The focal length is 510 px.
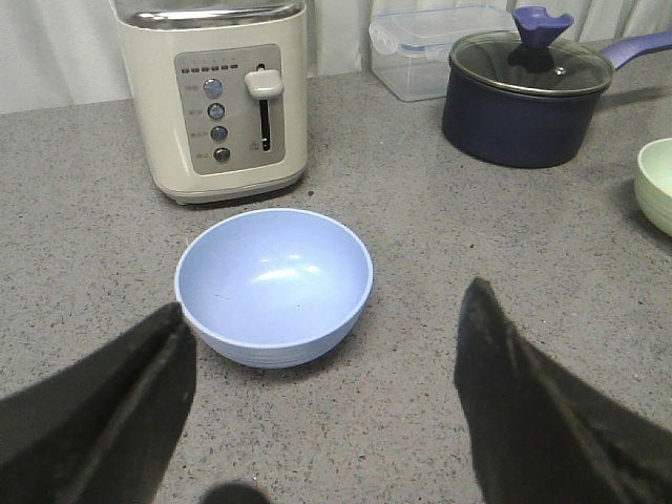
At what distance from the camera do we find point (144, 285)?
0.414 meters

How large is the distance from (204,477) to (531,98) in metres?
0.430

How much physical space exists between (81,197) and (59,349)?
18.5 centimetres

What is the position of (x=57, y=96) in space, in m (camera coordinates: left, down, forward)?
(0.342, -0.162, 0.635)

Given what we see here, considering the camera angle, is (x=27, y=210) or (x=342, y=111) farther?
(x=342, y=111)

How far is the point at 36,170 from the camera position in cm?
53.5

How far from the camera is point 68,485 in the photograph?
68 millimetres

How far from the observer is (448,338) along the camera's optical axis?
14.91 inches

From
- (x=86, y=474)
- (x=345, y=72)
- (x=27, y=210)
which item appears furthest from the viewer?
(x=345, y=72)

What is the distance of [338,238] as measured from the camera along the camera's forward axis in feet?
1.282

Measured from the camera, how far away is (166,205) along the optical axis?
49.4cm

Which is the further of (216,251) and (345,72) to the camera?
(345,72)

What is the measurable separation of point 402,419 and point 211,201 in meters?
0.264

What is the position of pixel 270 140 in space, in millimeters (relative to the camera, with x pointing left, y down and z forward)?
(59, -78, 456)

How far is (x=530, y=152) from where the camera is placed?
54.4cm

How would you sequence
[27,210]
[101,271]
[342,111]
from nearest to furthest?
[101,271] < [27,210] < [342,111]

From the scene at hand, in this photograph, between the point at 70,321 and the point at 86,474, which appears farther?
the point at 70,321

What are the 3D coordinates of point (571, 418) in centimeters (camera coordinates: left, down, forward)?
(-3.4, 2.7, 7.5)

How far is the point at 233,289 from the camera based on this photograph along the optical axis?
1.292 feet

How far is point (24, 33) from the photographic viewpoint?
58.3cm

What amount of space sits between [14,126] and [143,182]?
0.689 feet

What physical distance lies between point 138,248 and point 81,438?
1.314ft

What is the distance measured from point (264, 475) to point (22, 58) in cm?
55.2
